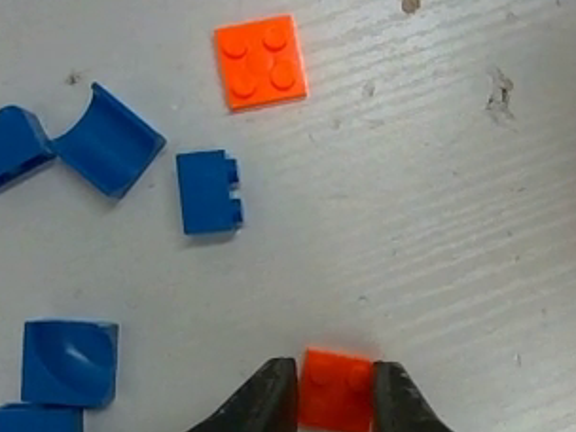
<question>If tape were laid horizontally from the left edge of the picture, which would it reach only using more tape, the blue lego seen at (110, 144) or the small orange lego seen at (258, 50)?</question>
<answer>the small orange lego</answer>
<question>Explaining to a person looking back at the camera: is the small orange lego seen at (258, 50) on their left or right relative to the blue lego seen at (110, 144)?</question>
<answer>left</answer>
